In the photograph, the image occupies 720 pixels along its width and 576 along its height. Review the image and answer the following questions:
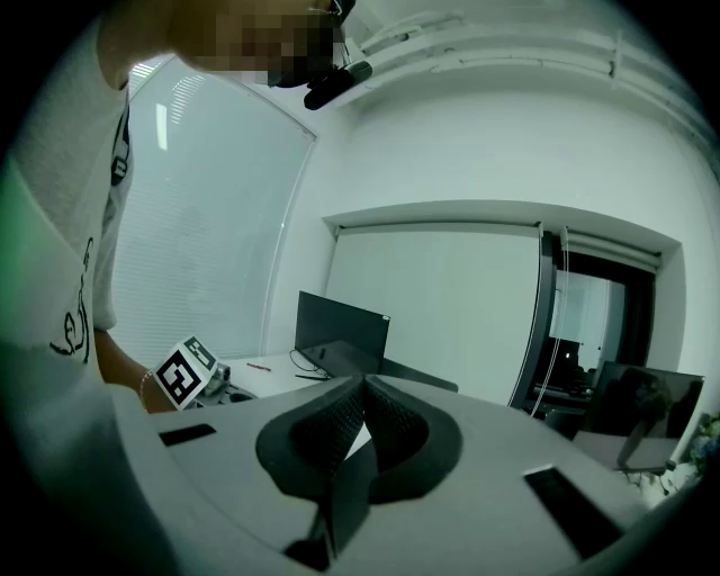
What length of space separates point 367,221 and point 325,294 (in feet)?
2.10

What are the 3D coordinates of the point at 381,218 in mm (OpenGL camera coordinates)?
(128, 457, -1063)

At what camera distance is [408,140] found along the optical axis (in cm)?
92.0

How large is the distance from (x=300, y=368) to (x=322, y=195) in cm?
127.0

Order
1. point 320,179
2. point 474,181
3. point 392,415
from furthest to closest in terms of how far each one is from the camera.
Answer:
point 320,179 → point 474,181 → point 392,415

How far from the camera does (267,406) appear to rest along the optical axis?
2.42 inches

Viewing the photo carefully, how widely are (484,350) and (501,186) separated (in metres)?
0.78

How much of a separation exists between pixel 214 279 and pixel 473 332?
138.5 centimetres

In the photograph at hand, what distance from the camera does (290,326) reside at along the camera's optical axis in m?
1.17

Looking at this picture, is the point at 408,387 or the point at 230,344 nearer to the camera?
the point at 408,387

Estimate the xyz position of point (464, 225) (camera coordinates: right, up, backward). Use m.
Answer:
(0.549, 0.340, -0.807)

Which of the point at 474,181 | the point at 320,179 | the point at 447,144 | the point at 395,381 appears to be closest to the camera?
the point at 395,381

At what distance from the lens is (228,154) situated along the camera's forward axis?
2.246 ft

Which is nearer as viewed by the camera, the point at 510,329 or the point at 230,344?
the point at 510,329

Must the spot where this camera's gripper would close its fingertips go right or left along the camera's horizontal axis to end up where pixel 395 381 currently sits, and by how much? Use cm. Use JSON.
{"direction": "right", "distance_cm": 2.7}

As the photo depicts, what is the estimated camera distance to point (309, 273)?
1251 mm

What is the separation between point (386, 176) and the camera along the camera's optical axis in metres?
0.97

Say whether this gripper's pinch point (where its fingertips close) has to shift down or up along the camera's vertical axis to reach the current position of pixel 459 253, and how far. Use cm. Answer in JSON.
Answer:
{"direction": "up", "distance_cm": 23.4}

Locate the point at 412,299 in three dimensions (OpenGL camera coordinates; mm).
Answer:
(278, -65, -923)

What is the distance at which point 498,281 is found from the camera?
0.68 metres

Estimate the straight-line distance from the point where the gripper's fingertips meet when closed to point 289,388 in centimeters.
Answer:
84.0

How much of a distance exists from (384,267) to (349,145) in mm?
1226

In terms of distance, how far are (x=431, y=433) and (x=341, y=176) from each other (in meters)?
1.55

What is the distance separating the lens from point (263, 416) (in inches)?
2.11

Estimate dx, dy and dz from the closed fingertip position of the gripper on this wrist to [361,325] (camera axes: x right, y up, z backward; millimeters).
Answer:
(4, -95, -552)

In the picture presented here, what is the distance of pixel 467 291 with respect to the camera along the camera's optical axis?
2.499ft
